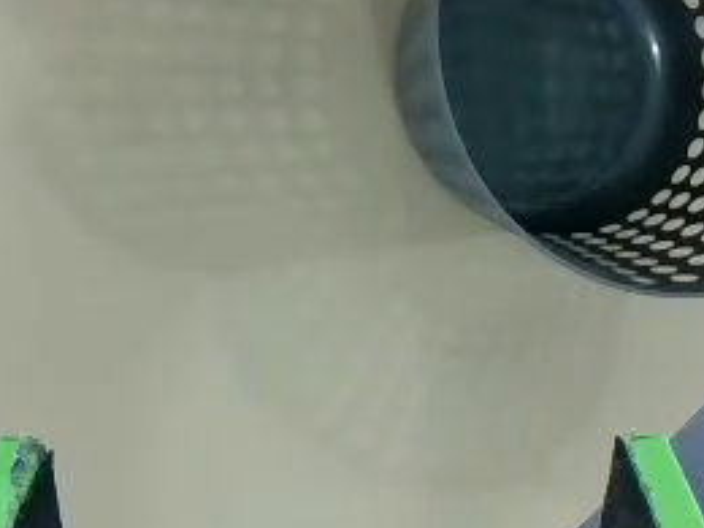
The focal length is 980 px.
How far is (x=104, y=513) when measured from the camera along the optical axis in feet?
1.953

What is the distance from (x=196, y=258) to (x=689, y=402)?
35.4 cm

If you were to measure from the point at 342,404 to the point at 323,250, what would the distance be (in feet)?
0.324

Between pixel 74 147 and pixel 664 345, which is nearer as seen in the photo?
pixel 74 147

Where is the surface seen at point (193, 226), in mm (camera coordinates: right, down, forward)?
(-96, -23, 591)

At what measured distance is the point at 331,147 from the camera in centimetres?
60.2

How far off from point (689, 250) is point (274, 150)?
26.1 centimetres

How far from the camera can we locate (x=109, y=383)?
590 millimetres

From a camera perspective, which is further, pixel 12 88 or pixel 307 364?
pixel 307 364

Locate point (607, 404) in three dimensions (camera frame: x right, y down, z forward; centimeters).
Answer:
(17.4, 9.7, 65.0)

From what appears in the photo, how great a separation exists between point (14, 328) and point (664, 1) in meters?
0.467

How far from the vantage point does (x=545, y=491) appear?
647 mm

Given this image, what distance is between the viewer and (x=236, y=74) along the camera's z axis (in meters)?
0.588

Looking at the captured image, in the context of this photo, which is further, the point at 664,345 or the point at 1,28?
the point at 664,345

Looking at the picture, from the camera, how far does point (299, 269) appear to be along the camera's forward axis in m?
0.605

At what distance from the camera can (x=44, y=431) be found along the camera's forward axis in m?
0.585

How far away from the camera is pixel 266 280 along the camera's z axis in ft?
1.973

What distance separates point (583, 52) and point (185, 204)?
27.7 cm

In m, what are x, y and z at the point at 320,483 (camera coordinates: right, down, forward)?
(-0.019, 0.141, 0.618)

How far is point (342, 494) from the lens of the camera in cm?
62.2

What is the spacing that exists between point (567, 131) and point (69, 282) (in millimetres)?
332
